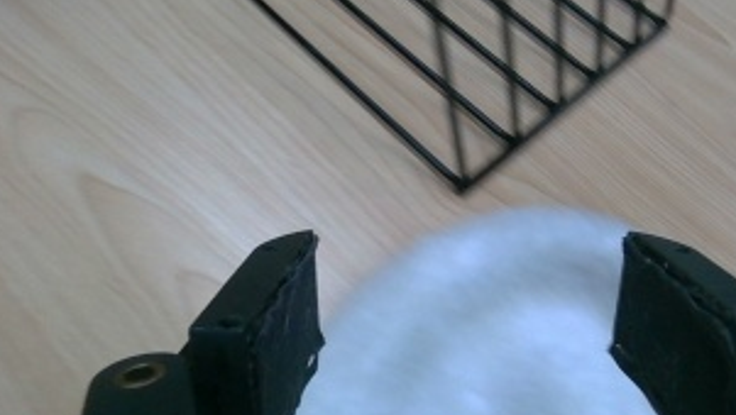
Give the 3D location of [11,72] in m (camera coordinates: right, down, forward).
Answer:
(-0.143, -0.054, 0.232)

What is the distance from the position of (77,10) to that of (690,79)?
288mm

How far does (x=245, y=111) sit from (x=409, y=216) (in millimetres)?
81

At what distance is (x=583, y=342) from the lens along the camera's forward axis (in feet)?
0.611

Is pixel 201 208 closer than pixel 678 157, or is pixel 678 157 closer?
pixel 201 208

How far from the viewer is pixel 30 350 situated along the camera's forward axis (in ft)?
0.585

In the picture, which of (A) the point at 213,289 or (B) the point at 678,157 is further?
(B) the point at 678,157

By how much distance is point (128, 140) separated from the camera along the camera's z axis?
0.714ft

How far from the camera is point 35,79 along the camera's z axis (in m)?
0.230

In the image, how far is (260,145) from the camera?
0.719 feet

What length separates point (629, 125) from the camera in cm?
23.6

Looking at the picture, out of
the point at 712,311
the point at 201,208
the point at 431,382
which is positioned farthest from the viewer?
the point at 201,208

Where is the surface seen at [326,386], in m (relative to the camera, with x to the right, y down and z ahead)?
(-0.013, 0.059, 0.174)

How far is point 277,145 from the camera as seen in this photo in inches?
8.64

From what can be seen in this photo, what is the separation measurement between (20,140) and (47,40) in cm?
5.2

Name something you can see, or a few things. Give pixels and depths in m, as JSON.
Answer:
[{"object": "rack", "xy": [492, 52], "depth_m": 0.247}, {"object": "hat", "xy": [480, 382], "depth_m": 0.178}]

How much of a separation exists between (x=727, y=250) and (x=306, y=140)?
18.1 centimetres

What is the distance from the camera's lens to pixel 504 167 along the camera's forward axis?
22.1 centimetres
